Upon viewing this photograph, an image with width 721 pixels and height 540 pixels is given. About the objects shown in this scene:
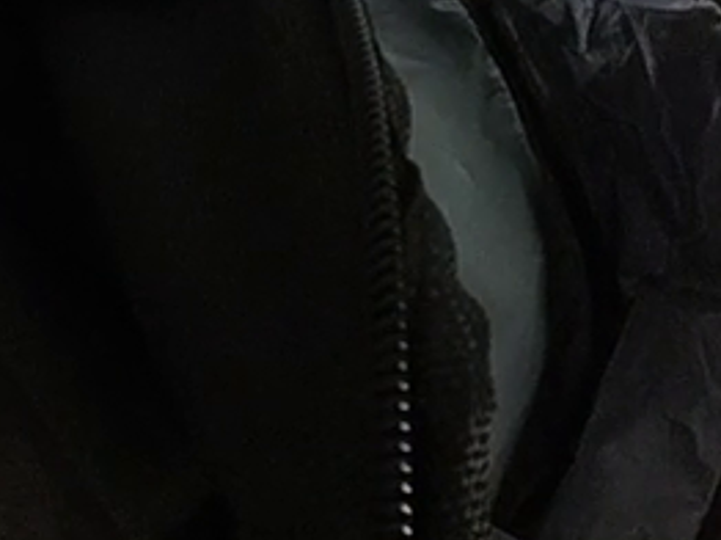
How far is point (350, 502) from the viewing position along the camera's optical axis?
0.301ft

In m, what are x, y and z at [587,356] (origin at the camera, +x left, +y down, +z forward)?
(-0.091, 0.036, 0.371)

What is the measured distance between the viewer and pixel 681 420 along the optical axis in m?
0.333

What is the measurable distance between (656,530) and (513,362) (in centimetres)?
8.6

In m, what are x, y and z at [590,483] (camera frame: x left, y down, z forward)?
(-0.086, 0.082, 0.343)

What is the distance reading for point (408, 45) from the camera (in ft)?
1.110

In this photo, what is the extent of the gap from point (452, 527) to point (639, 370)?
281 millimetres

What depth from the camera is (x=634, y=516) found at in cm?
32.5

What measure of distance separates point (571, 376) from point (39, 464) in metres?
0.215

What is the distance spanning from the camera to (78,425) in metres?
0.235

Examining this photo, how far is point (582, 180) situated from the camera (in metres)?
0.370

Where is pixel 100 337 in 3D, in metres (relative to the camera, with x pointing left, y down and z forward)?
(0.067, 0.018, 0.236)

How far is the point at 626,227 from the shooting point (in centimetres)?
36.7

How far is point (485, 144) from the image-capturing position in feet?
1.176

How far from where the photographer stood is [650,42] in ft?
1.095
